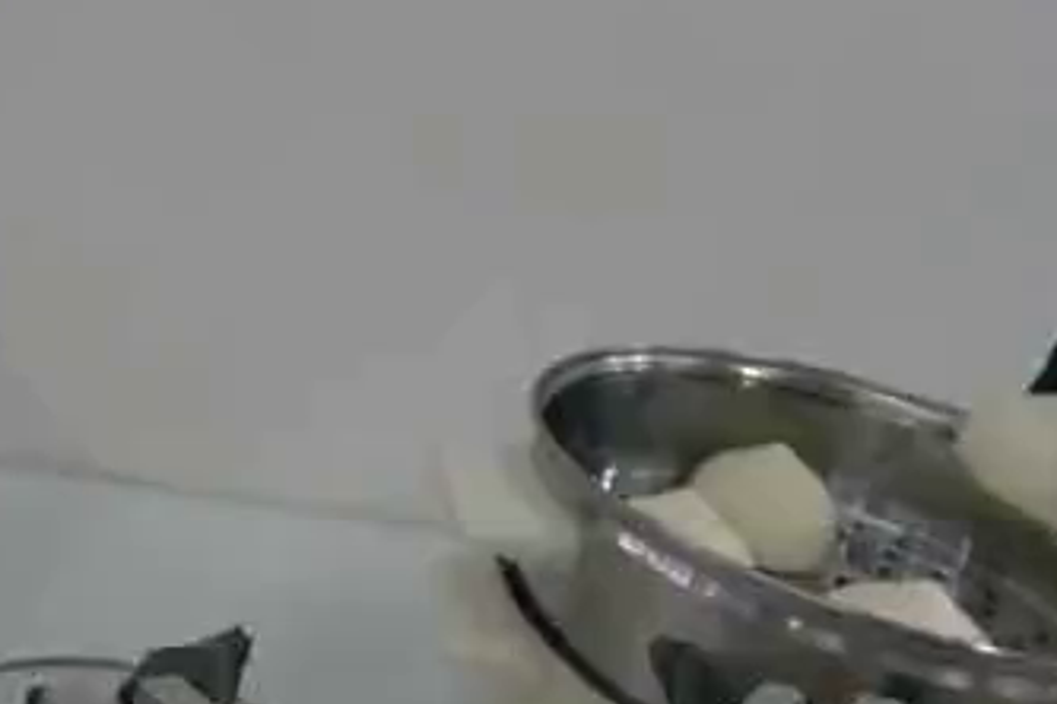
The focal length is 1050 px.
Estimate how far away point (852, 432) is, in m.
0.56
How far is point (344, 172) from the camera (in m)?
0.69
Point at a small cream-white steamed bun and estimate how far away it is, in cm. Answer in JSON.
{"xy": [763, 489], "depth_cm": 50.7}
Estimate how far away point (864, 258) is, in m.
0.70
